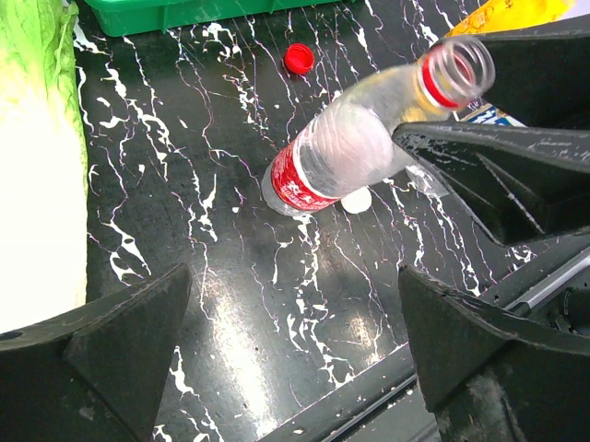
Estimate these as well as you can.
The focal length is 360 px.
What is the camera-relative position of the red label, in inches, with the axes x right, y down, z forward? -> (-0.2, -1.2, 11.5)
Roughly where is the cabbage relative to the camera, in inches? Use x right, y down, z forward for the axes and give x, y, z. -> (-6.4, -2.3, 8.9)
